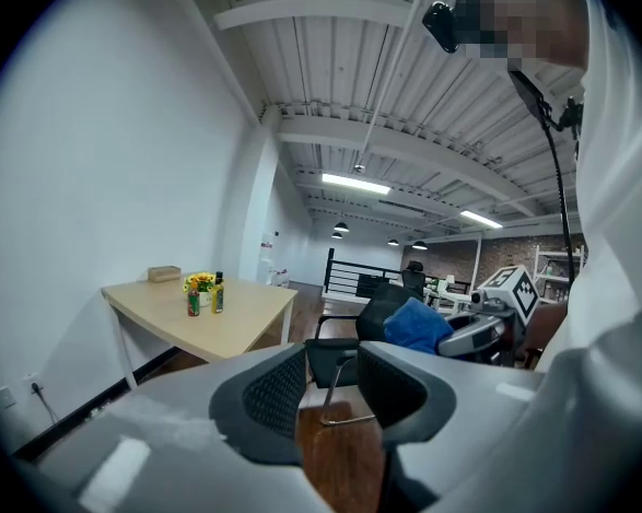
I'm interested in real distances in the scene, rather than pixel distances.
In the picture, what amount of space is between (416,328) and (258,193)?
2.139m

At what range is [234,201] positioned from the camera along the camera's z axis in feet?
5.768

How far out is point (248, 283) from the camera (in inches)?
54.33

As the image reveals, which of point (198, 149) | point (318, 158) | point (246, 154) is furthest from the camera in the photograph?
point (318, 158)

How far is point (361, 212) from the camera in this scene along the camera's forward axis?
4.566m

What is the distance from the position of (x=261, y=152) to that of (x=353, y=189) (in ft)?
8.616

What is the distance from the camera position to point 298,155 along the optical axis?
120.53 inches

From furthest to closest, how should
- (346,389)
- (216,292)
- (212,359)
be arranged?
(346,389) > (216,292) > (212,359)

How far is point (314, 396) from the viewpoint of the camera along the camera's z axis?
44.30 inches

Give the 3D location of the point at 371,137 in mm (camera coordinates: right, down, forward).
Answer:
(656, -1579, 1853)

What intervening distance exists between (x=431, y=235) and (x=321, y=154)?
4.195m

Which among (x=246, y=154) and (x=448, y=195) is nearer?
(x=246, y=154)

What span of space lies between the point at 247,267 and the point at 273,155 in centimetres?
157.3

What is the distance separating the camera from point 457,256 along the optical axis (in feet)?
13.771

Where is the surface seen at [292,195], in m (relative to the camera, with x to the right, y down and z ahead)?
(-0.739, -1.588, 4.104)

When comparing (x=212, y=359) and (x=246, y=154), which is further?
(x=246, y=154)

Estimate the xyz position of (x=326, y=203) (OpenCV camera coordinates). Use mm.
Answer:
(155, -1523, 4652)

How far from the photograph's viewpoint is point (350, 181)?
2569mm

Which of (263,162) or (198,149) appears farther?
(263,162)

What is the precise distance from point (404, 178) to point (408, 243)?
2.252 m

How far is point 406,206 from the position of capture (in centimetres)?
396.2

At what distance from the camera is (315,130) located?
1.897 m

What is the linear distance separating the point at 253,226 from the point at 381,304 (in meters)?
1.683
